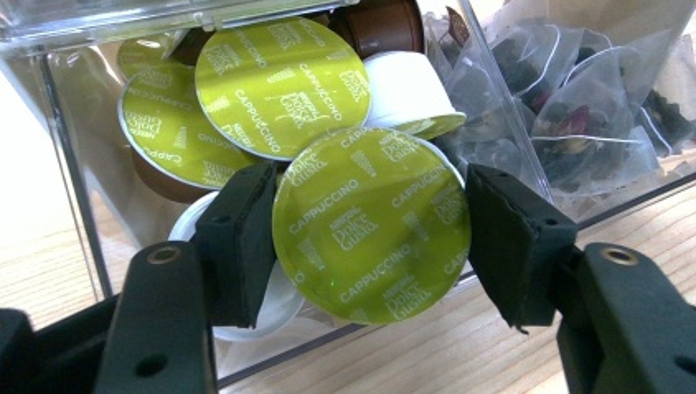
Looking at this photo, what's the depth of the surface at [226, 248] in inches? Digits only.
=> 2.8
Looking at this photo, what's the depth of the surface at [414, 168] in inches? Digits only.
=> 3.6
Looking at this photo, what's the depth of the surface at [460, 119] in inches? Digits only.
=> 5.2
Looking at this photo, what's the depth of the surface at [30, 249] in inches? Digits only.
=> 7.4
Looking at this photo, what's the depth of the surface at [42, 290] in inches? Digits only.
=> 6.9
